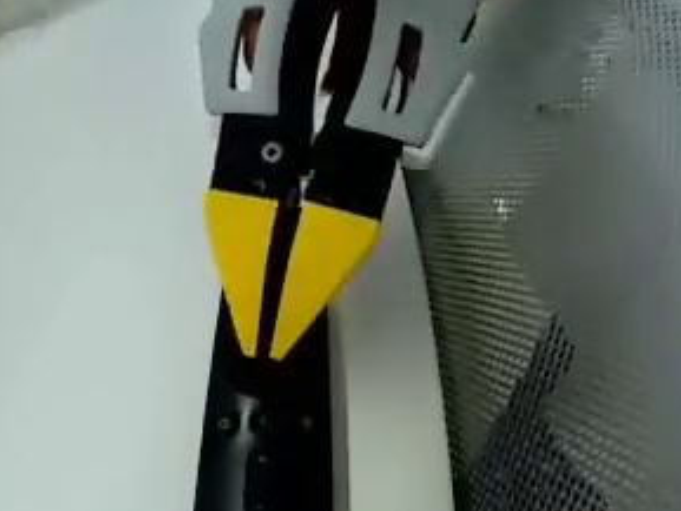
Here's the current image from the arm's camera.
The distance from the camera to the spot at pixel (199, 88) is 31.9 cm.
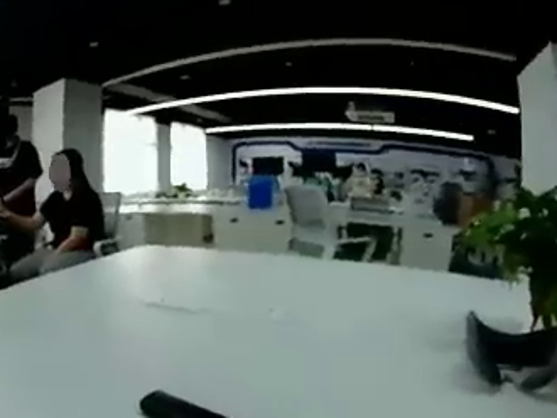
The distance from the camera to the spot at pixel (269, 412) is 33.1 cm.
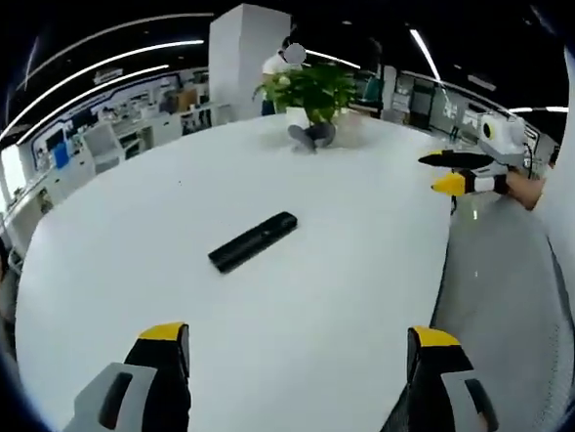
The distance from the camera to the spot at pixel (256, 208) is 38.1 cm.
